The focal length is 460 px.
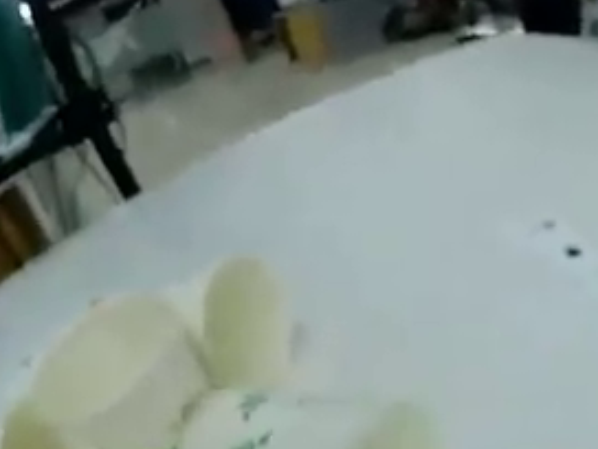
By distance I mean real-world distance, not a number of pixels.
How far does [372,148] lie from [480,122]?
0.122 metres

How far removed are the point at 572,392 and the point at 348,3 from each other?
17.110ft

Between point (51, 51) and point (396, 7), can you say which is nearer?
point (51, 51)

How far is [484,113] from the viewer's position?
488 millimetres

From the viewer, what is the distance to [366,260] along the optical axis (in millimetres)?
314

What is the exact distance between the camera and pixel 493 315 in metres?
0.233

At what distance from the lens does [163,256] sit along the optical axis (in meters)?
0.425

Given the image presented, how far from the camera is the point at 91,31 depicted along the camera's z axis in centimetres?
509.8

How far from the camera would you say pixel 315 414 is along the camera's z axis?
0.438 ft

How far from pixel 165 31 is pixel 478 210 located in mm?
5842

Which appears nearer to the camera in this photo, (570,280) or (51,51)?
(570,280)

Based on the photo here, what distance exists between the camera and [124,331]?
7.12 inches

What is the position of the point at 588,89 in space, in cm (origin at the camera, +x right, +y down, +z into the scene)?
(35.4, -18.2, 48.3)

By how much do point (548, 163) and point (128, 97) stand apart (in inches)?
229.88

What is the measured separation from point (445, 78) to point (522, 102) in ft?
0.612

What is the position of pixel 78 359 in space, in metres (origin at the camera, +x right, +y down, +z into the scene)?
(-0.094, 0.054, 0.175)

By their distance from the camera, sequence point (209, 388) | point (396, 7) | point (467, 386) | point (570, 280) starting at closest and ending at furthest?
point (209, 388) → point (467, 386) → point (570, 280) → point (396, 7)

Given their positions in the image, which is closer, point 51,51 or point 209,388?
point 209,388

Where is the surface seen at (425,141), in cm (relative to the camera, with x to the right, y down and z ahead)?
(12.8, -8.7, 46.1)

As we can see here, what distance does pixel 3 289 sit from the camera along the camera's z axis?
1.725 feet

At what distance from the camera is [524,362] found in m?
0.199

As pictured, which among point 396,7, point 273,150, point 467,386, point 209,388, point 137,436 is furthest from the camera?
point 396,7
